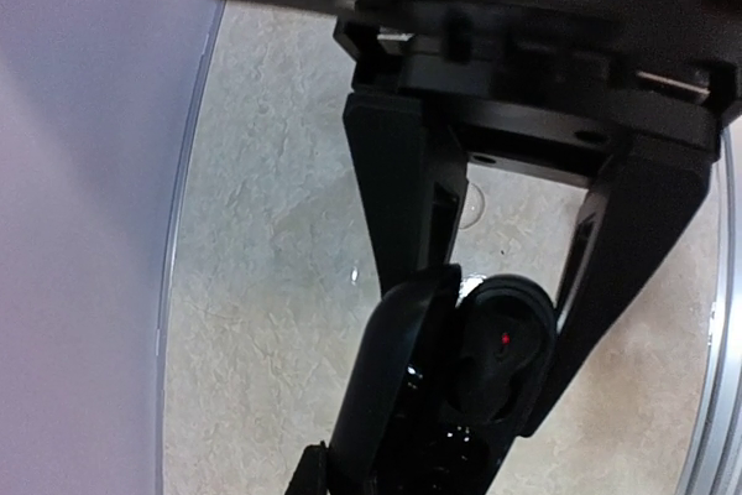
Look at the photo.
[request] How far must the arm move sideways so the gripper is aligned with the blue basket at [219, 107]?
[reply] not visible
[request] What direction, left or right, puts the gripper in line with the charging case at [458, 462]?
[reply] right
